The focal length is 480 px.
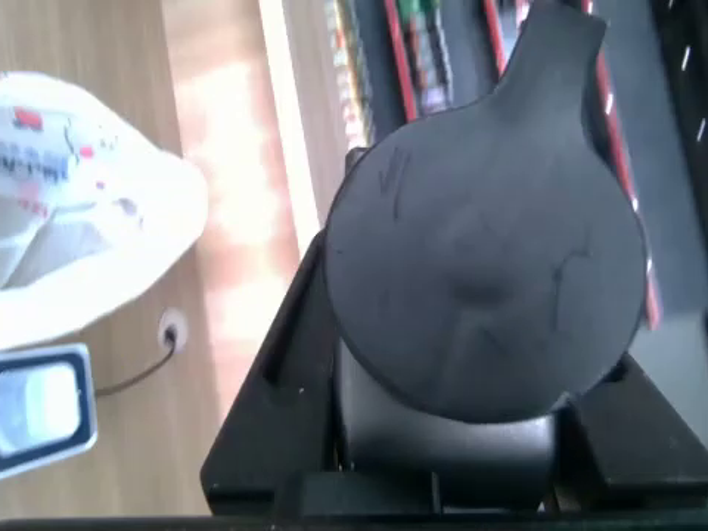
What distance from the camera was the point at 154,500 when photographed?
0.610 meters

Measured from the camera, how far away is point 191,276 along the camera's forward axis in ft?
2.433

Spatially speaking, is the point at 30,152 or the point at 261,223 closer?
the point at 30,152

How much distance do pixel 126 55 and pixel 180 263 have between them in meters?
0.307

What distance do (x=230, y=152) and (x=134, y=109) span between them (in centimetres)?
14.1

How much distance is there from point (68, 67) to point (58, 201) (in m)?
0.182

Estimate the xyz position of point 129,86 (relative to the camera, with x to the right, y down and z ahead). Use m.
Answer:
(-0.317, -0.254, 0.692)

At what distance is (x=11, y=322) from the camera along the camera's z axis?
0.397 m

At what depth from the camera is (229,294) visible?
2.370 feet

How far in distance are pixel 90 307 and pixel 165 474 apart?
28.1 centimetres

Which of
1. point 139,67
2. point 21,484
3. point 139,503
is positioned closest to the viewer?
point 21,484

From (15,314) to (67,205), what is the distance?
0.180m

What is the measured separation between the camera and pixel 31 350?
16.60 inches

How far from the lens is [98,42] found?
2.131 ft

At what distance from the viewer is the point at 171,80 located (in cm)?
79.3

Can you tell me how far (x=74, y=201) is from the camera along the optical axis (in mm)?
551

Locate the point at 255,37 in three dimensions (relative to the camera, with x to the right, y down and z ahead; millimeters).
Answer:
(-154, -362, 763)

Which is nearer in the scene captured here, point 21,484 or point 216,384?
point 21,484

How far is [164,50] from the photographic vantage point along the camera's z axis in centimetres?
78.7

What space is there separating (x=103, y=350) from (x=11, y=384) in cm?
18.0

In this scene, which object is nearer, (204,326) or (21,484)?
(21,484)

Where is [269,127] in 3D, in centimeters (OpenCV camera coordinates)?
(-12.7, -21.0, 73.4)

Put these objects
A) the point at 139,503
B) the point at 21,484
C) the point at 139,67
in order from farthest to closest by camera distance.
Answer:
1. the point at 139,67
2. the point at 139,503
3. the point at 21,484
